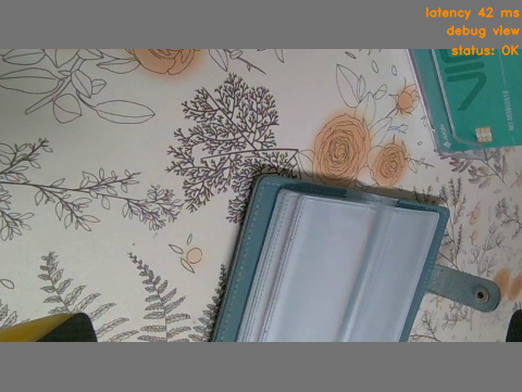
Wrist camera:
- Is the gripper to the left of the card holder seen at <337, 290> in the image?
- Yes
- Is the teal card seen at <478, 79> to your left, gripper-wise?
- No
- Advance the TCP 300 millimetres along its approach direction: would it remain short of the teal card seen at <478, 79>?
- No
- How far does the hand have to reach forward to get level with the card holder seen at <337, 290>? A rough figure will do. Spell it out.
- One hundred eight millimetres
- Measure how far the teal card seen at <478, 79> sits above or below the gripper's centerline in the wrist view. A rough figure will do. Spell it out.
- Up by twenty millimetres
